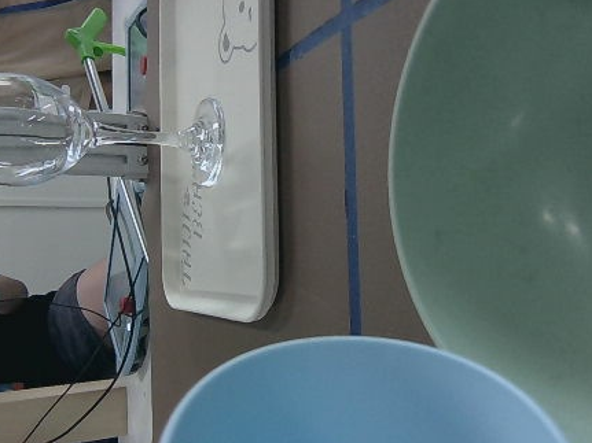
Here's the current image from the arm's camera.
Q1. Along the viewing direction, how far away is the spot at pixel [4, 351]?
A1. Looks like 139 cm.

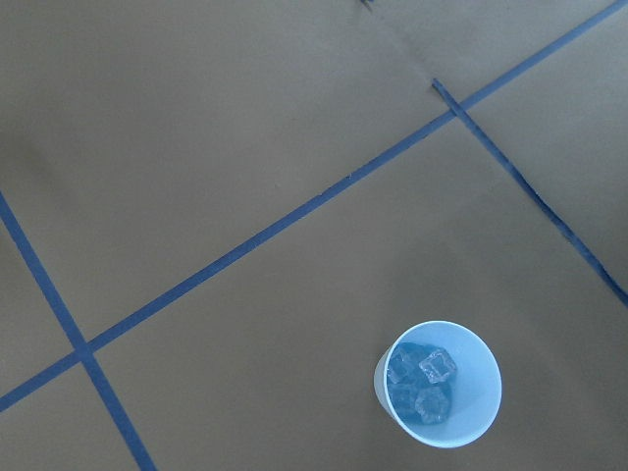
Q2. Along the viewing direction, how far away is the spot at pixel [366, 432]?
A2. Looks like 36 cm.

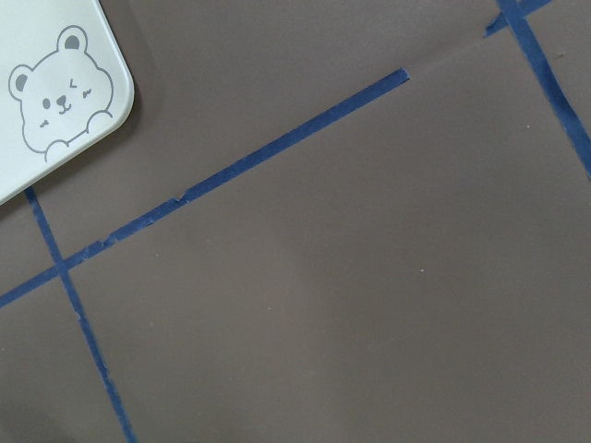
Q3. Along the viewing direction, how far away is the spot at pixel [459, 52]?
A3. Looks like 28 cm.

